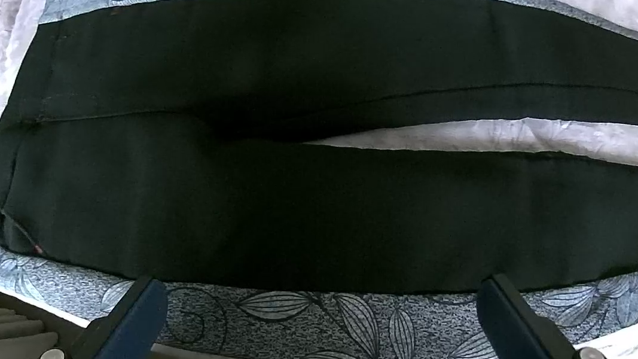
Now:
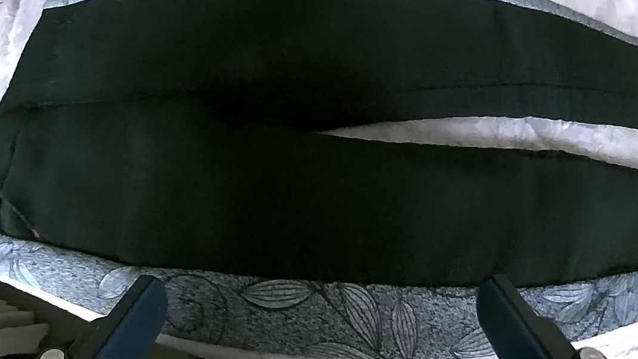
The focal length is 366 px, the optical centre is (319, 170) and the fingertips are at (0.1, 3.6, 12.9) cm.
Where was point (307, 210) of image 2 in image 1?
[303, 222]
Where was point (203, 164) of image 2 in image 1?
[200, 178]
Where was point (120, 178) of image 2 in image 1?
[120, 194]
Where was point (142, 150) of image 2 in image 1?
[141, 165]
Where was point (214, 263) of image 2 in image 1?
[214, 277]
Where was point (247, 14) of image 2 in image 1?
[241, 23]
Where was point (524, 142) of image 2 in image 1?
[522, 144]
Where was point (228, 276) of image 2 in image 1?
[227, 289]
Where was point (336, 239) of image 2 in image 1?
[333, 249]
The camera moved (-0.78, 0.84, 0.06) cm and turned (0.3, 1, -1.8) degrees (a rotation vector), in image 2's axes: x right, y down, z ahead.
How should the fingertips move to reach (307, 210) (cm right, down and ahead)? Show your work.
Match in image 1: (303, 222)
Lens distortion: small
Corrected for the turn = (303, 222) rotated by (-0.3, -1, 1.8) degrees = (295, 223)
Parallax in y = 223 - 210 = 13 px
Pixels from centre = 223 - 170 = 53 px
Depth = (focal length · move down - pixels from centre · move ahead) / parallax = (366 · 0.84 - 53 · 0.06) / 13 = (307.44 - 3.18) / 13 = 304.26 / 13 = 23.4 cm
Right of the camera = (x - centre x) · depth / focal length = (307 - 319) · 23.4 / 366 = -0.8 cm
Down from the camera = (y - centre y) · depth / focal length = (210 - 170) · 23.4 / 366 = 2.6 cm
Offset = (right, down, depth) - fingertips = (-0.8, 2.6, 23.4) - (0.1, 3.6, 12.9) = (-0.9, -1.0, 10.5) cm
Between the fingers? no
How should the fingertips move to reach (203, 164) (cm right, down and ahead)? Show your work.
Match in image 1: (200, 178)
Lens distortion: small
Corrected for the turn = (200, 178) rotated by (-0.3, -1, 1.8) degrees = (193, 176)
Parallax in y = 176 - 164 = 12 px
Pixels from centre = 176 - 170 = 6 px
Depth = (focal length · move down - pixels from centre · move ahead) / parallax = (366 · 0.84 - 6 · 0.06) / 12 = (307.44 - 0.36) / 12 = 307.08 / 12 = 25.6 cm
Right of the camera ≈ -8.5 cm
Down from the camera ≈ -0.4 cm
Offset = (right, down, depth) - fingertips = (-8.5, -0.4, 25.6) - (0.1, 3.6, 12.9) = (-8.6, -4.0, 12.7) cm
Between the fingers? no
